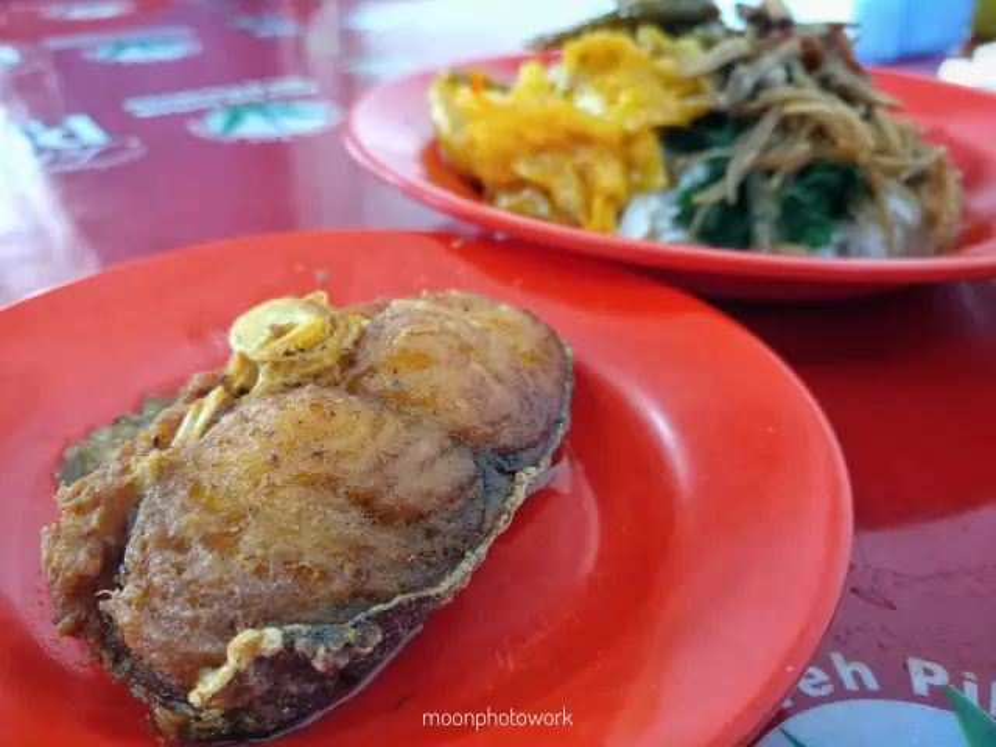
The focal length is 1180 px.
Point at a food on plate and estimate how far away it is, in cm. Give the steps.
Position in the image: (304, 506)
Edges: (94, 655), (542, 324)
Size in the image = √((542 - 94)² + (655 - 324)²) = 557 px
Actual size ≈ 11.0 cm
Distance from the camera = focal length · actual size / size in the image = 1180 · 11.0 / 557 = 23.3 cm
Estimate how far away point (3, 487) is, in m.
0.266
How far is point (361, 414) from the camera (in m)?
0.244
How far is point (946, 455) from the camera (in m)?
0.303
